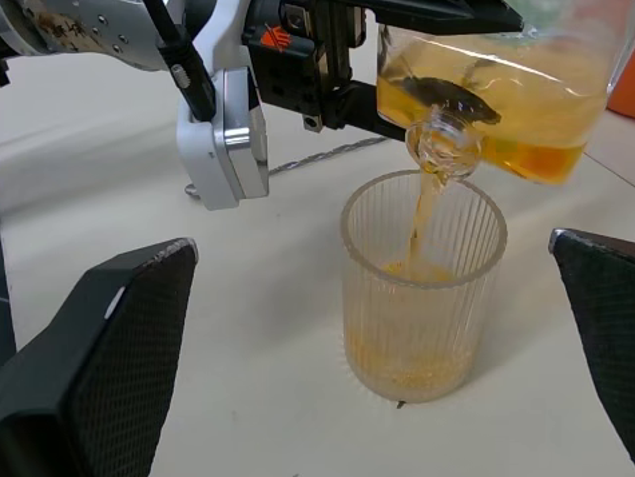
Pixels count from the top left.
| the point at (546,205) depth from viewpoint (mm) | 349 |
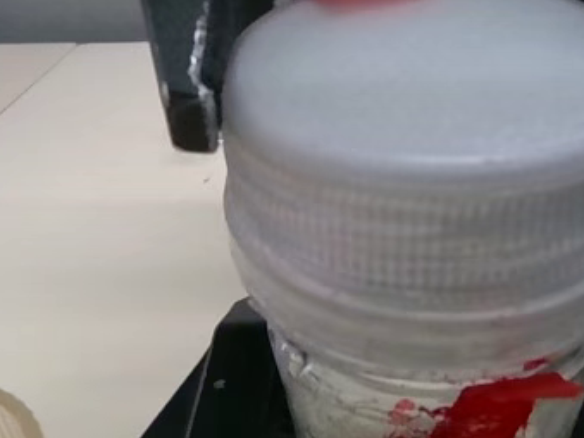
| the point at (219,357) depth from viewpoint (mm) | 70 |
